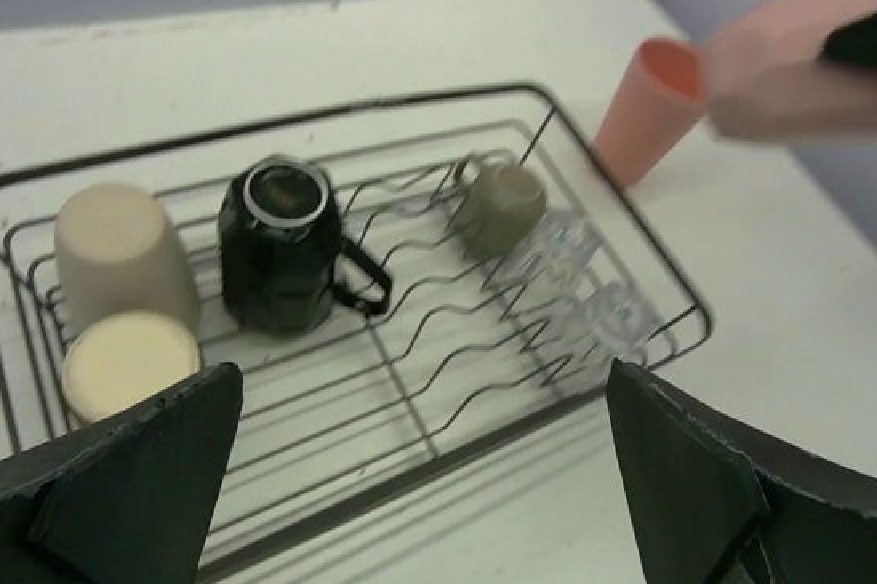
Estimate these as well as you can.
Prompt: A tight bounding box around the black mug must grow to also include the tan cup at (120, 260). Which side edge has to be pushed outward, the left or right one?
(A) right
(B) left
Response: (B) left

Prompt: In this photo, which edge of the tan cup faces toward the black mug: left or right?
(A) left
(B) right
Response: (B) right

